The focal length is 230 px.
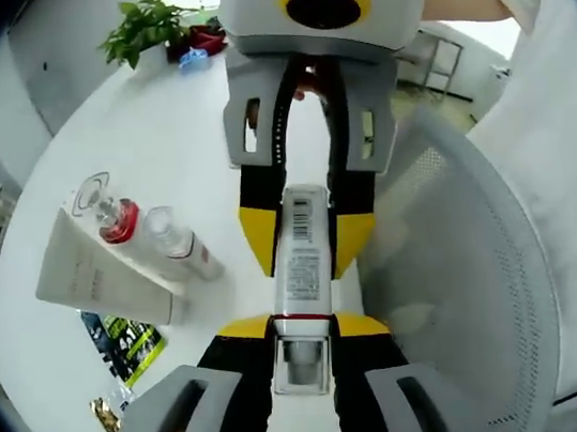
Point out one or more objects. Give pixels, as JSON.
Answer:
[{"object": "white mesh basket", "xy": [465, 265]}, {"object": "potted plant", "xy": [150, 24]}]

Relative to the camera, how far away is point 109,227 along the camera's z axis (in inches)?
5.49

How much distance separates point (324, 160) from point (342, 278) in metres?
0.184

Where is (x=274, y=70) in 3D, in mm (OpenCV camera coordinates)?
(-7, -69, 91)

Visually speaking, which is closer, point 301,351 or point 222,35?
point 301,351

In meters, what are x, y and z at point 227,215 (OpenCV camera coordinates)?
(-0.083, -0.001, 0.300)

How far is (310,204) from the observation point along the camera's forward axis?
5.21 inches

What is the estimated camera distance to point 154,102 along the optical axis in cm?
50.8

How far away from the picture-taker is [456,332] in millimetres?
148

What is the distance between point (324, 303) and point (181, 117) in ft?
1.662

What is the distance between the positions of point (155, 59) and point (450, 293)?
3.492 ft

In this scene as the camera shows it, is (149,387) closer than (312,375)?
No

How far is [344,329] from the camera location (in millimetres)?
87

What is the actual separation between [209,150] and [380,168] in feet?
1.106

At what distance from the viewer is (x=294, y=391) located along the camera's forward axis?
3.33 inches

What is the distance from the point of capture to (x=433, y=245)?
8.02 inches

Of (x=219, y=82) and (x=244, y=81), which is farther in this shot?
(x=219, y=82)

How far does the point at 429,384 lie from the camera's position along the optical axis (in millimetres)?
43
